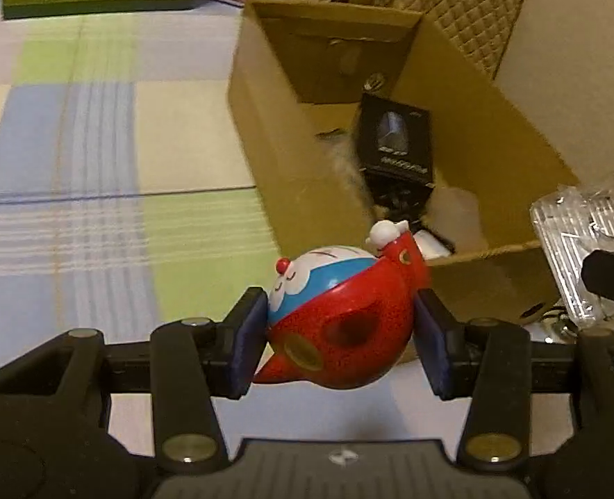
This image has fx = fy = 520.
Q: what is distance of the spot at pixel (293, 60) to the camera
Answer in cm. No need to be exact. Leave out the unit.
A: 52
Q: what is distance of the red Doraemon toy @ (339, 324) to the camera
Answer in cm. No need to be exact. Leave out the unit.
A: 13
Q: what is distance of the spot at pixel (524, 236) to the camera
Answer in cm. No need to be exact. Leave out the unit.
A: 44
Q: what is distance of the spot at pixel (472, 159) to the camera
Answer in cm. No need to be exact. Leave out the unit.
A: 49
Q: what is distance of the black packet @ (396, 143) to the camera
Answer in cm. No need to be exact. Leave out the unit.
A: 49
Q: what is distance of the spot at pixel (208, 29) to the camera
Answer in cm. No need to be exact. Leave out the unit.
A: 64
